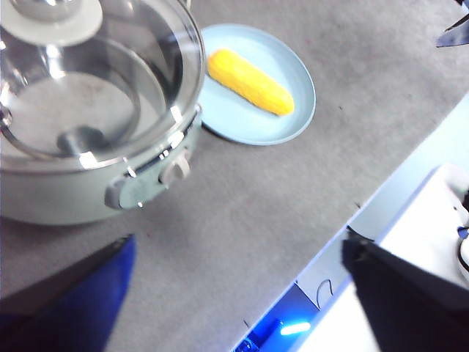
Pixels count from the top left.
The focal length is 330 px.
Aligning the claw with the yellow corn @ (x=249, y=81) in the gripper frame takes 1.1 cm to the right and 3.4 cm up.
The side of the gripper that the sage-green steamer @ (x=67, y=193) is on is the left.
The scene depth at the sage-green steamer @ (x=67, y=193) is 25.1 cm.
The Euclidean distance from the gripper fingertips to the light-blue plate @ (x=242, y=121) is 34.2 cm.
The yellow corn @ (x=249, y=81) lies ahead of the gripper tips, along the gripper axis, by 35.2 cm.
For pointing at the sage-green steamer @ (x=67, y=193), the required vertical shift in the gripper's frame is down.
